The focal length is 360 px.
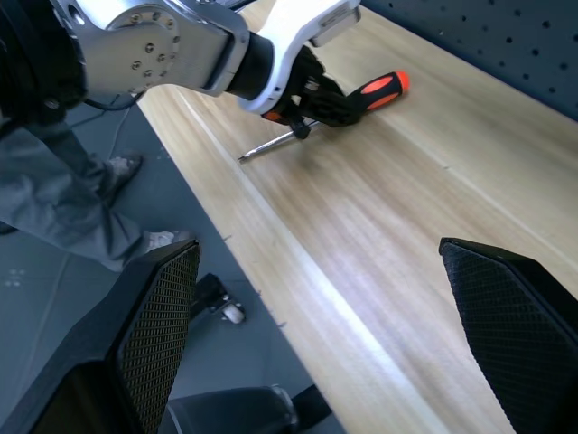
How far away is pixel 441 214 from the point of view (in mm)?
282

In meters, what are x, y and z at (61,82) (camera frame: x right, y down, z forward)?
(-0.121, -0.073, 0.191)

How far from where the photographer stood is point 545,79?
0.284 metres

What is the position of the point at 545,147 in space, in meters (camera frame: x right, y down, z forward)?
(0.210, -0.055, 0.282)

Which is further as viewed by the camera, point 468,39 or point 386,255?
point 468,39

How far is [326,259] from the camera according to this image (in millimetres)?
292

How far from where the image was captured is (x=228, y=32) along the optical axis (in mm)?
234

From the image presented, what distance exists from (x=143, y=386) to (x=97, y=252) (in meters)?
1.141

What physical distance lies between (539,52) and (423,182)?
0.431 feet

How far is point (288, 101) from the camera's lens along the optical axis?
11.42 inches

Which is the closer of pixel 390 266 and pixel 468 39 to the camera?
pixel 390 266

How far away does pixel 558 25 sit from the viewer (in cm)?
25.0

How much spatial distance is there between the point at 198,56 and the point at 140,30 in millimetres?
46

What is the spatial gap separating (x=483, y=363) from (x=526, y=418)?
0.049 feet

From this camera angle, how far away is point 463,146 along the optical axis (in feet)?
0.993

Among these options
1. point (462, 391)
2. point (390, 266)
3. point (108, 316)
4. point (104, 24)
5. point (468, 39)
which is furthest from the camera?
point (468, 39)

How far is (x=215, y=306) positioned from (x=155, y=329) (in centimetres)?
99.1

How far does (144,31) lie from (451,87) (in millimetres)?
274

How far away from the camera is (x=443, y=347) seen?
24.1 centimetres

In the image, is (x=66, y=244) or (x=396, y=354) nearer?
(x=396, y=354)

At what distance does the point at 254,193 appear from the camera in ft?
1.117

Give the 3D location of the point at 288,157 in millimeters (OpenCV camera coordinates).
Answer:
(4, -58, 350)

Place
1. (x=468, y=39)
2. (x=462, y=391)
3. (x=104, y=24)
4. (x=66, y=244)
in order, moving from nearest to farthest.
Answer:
1. (x=104, y=24)
2. (x=462, y=391)
3. (x=468, y=39)
4. (x=66, y=244)
